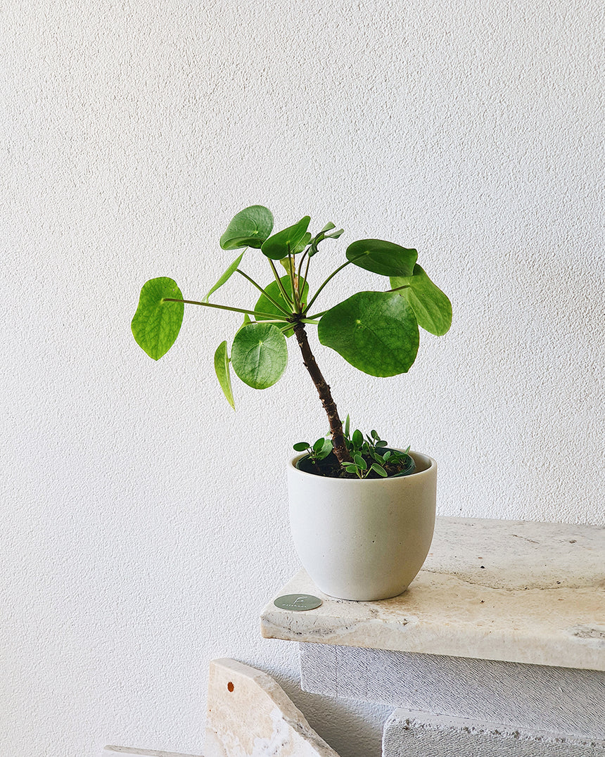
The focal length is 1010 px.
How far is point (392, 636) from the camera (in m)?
0.931
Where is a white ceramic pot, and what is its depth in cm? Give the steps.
Pixel: (364, 529)
Opposite edges: (294, 538), (433, 520)
Span in the image = sqrt((433 - 294)^2 + (538 - 520)^2) = 140 px
Actual span ≈ 13.2 cm
Depth = focal length * actual span / span in the image = 1010 * 13.2 / 140 = 95.2 cm
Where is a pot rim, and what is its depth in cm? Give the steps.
Pixel: (368, 480)
Opposite edges: (289, 466), (436, 466)
Span in the image = 436 - 289 = 147 px
Actual span ≈ 14.3 cm
Depth = focal length * actual span / span in the image = 1010 * 14.3 / 147 = 98.3 cm
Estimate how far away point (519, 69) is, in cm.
112.1
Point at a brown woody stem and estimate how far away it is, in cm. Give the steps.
Pixel: (323, 395)
Opposite edges: (297, 322), (347, 461)
Span in the image = sqrt((347 - 297)^2 + (461 - 322)^2) = 148 px
Actual span ≈ 14.1 cm
Depth = focal length * actual span / span in the image = 1010 * 14.1 / 148 = 96.2 cm
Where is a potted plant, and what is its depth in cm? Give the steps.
Pixel: (344, 466)
Opposite edges: (259, 205), (398, 593)
Span in the image = sqrt((398 - 259)^2 + (593 - 205)^2) = 412 px
Actual span ≈ 38.7 cm
Depth = focal length * actual span / span in the image = 1010 * 38.7 / 412 = 94.9 cm
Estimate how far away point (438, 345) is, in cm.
119.0
